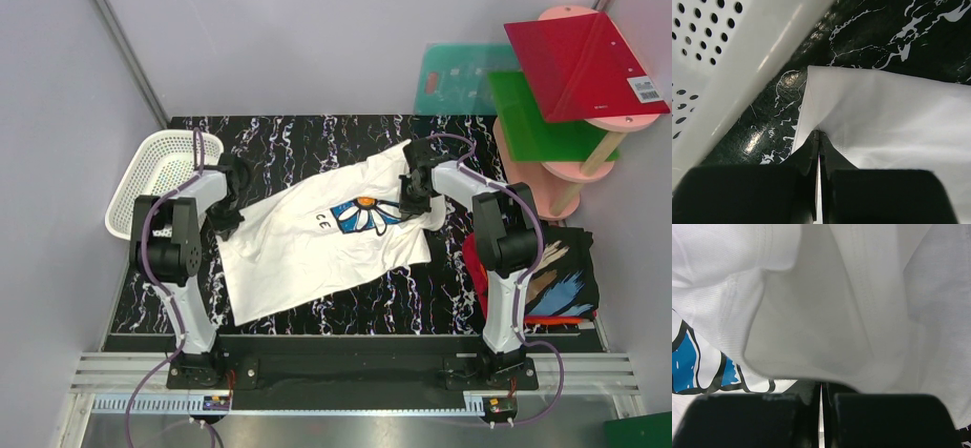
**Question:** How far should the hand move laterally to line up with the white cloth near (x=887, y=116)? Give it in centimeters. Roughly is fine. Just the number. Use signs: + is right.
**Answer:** 5

